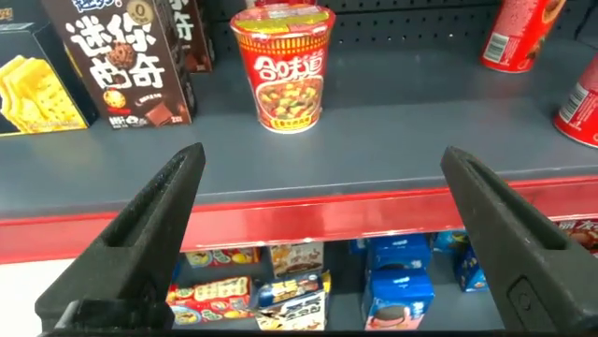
1. In this picture, how far from the camera is the noodle cup at pixel column 284, row 67?
A) 498 mm B) 262 mm
B
2. In this picture, how far from the camera is the spot at pixel column 219, row 229?
A) 257 mm B) 511 mm C) 1017 mm
A
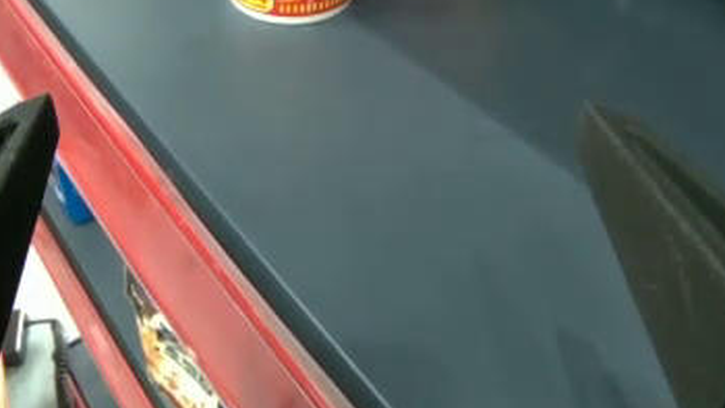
3. In this picture, how far from the camera is the grey shelf board at pixel column 483, row 224?
A) 113 mm B) 182 mm C) 292 mm
C
4. In this picture, how far from the camera is the spot at pixel column 363, row 75?
A) 678 mm B) 346 mm C) 1326 mm D) 2595 mm
B
